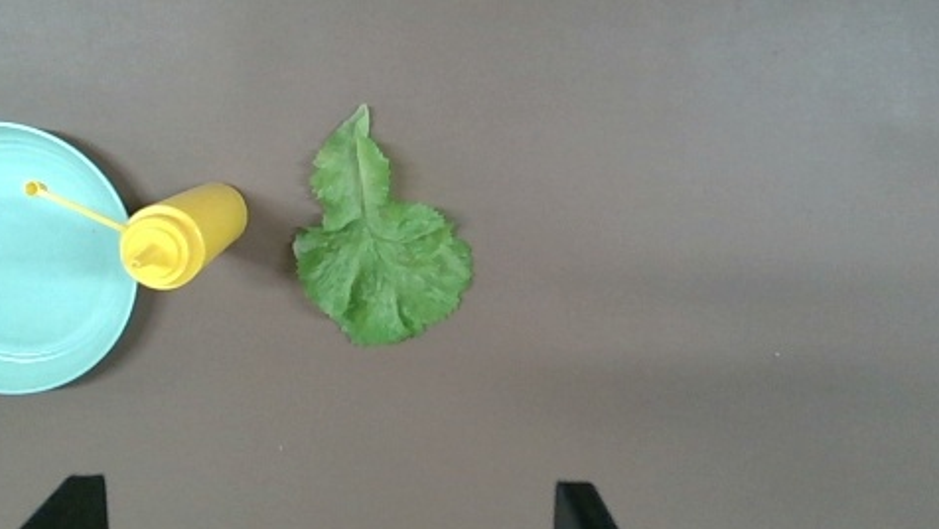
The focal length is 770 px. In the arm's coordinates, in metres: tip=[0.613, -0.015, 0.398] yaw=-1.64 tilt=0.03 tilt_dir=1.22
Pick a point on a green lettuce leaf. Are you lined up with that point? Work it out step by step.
Green lettuce leaf: pixel (381, 249)
Where the gripper would land: (383, 245)
Offset right in the picture: about -0.002 m
Offset up in the picture: about -0.003 m
Picture right, in the arm's axes = (cos(yaw), sin(yaw)) = (cos(-1.64), sin(-1.64)) = (-0.069, -0.998)
Picture up, in the arm's axes = (-sin(yaw), cos(yaw)) = (0.998, -0.069)
Move = offset right * picture right + offset up * picture up = -0.002 * (-0.069, -0.998) + (-0.003) * (0.998, -0.069) = (-0.003, 0.002) m
Target = tip + move = (0.613, -0.015) + (-0.003, 0.002) = (0.610, -0.013) m
Distance to move = sqrt((-0.003)^2 + 0.002^2) = 0.004 m
Lined up (within 0.02 m)? 0.004 < 0.02, so yes
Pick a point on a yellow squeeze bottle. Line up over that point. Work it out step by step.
Yellow squeeze bottle: pixel (182, 237)
Where the gripper would land: (383, 245)
Offset right in the picture: about -0.104 m
Offset up in the picture: about 0.026 m
Picture right, in the arm's axes = (cos(yaw), sin(yaw)) = (cos(-1.64), sin(-1.64)) = (-0.069, -0.998)
Picture up, in the arm's axes = (-sin(yaw), cos(yaw)) = (0.998, -0.069)
Move = offset right * picture right + offset up * picture up = -0.104 * (-0.069, -0.998) + 0.026 * (0.998, -0.069) = (0.033, 0.102) m
Target = tip + move = (0.613, -0.015) + (0.033, 0.102) = (0.646, 0.087) m
Distance to move = sqrt(0.033^2 + 0.102^2) = 0.107 m
Lined up before the move (within 0.02 m)? 0.107 >= 0.02, so no
